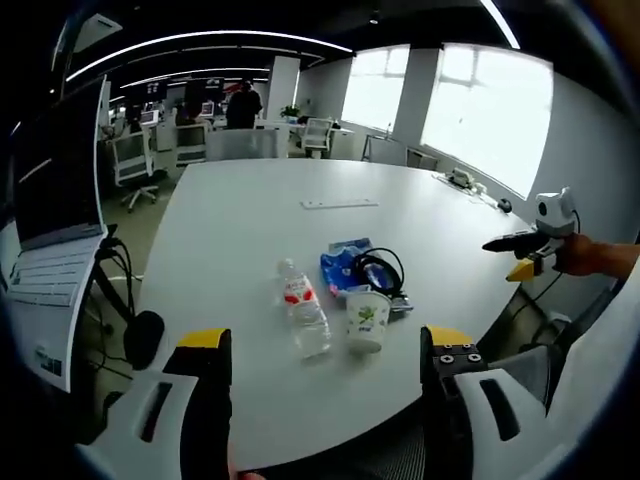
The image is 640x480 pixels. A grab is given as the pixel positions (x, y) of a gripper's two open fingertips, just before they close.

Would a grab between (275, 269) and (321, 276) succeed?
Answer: No

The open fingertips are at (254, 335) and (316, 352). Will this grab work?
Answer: No

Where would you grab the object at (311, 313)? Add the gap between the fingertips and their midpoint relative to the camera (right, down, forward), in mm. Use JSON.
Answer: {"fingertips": [[272, 292], [325, 304]], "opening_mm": 89, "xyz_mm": [-45, 97, 330]}

